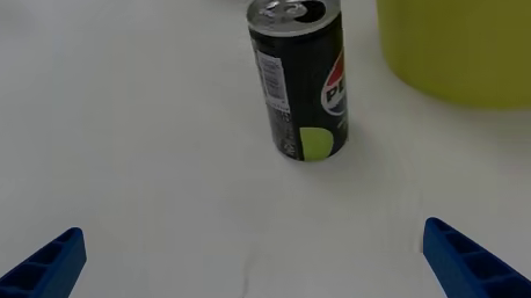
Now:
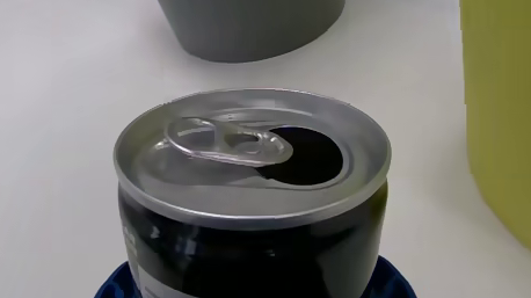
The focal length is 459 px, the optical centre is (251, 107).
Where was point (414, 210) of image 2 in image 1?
hidden
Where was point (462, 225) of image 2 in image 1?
[372, 72]
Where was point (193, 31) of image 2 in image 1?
out of view
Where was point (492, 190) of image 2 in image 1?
[390, 49]
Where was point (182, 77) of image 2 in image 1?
out of view
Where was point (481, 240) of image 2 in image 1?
[382, 78]
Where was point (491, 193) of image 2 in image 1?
[390, 51]
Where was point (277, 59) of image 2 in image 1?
out of view
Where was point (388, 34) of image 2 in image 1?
out of view
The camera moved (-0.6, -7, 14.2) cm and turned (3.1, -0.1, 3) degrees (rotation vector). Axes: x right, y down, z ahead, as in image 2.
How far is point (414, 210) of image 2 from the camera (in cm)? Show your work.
In image 1: hidden, so can't triangulate
Depth by eye ≈ 23.0 cm
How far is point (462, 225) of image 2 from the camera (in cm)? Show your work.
In image 1: (372, 72)
Lens distortion: small
With the camera's turn undone = (372, 72) rotated by (-3.1, 0.1, -3) degrees = (371, 91)
Parallax in y = 91 − 225 = -134 px
Pixels from centre = 91 − 107 = -16 px
Depth = (focal length × move down − pixels from centre × move ahead) ÷ parallax = (459 × (-7) − (-16) × 14.2) ÷ (-134) = (-3213 − (-227.2)) ÷ (-134) = -2985.8 ÷ (-134) = 22.3 cm
